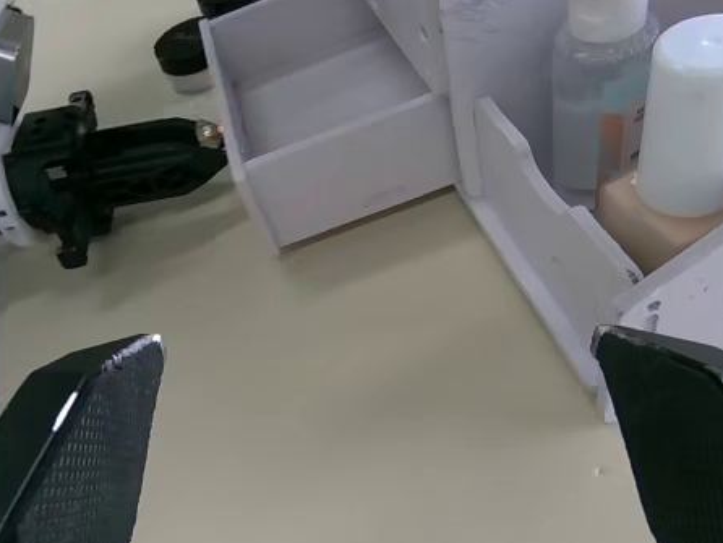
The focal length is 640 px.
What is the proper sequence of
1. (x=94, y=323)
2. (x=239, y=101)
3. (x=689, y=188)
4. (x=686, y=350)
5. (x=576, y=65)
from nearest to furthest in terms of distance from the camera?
(x=686, y=350)
(x=689, y=188)
(x=576, y=65)
(x=94, y=323)
(x=239, y=101)

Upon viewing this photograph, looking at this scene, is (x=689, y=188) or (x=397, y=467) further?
(x=397, y=467)

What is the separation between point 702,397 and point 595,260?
12.0cm

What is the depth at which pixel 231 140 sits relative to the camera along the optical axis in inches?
10.63

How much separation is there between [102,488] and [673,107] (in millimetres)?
155

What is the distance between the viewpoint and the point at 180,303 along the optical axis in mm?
287

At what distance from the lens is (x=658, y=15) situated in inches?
8.83

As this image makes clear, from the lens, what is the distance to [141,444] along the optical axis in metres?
0.09

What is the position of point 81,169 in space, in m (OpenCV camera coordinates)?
(-0.131, -0.048, 0.292)

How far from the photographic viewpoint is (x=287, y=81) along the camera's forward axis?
14.28 inches

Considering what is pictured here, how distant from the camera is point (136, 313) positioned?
11.40 inches

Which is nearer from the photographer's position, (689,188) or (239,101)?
(689,188)

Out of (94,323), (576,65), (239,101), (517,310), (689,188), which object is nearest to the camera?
(689,188)

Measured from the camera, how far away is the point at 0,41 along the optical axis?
10.08 inches

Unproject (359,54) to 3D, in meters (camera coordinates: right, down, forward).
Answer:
(-0.002, -0.120, 0.358)

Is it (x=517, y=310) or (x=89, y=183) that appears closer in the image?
(x=517, y=310)

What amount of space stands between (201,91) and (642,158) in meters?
0.30

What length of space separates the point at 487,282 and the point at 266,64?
0.610ft

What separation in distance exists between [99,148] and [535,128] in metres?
0.20

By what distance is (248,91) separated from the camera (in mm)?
361

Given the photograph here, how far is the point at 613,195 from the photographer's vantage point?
7.67 inches

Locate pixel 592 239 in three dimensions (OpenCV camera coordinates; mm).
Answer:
(67, -9, 189)

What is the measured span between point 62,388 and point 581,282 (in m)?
0.17
